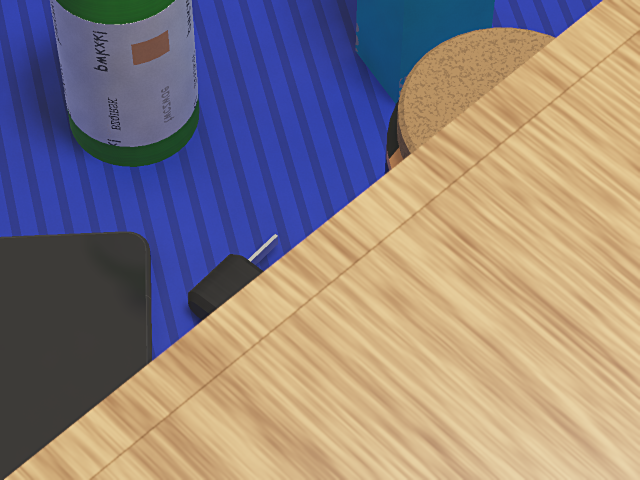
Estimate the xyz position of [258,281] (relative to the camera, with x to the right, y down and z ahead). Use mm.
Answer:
(-11, 8, 369)

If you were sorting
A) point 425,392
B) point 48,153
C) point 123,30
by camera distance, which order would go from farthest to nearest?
point 48,153 > point 123,30 > point 425,392

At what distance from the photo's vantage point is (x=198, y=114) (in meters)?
0.91

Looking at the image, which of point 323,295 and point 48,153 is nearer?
point 323,295

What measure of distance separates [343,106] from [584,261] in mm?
548

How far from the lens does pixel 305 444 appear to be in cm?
35.1

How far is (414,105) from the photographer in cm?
73.7

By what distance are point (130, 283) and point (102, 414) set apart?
0.50 meters

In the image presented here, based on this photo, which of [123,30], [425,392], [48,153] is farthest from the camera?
[48,153]

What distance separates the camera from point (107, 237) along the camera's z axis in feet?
2.84

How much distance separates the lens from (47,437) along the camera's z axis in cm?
81.2

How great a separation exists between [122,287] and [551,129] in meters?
0.48

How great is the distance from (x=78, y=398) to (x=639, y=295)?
0.48m

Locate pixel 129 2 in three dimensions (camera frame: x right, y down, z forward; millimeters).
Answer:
(-75, -94, 805)

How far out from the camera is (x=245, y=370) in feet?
1.18

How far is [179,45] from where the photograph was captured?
84.6cm

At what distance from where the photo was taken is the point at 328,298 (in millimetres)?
367

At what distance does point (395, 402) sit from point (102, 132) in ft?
1.77

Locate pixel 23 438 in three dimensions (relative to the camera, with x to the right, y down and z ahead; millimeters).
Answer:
(-118, 79, 812)

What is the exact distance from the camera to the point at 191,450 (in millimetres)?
350

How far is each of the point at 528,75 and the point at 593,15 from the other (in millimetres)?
20

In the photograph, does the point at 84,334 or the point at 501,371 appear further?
the point at 84,334
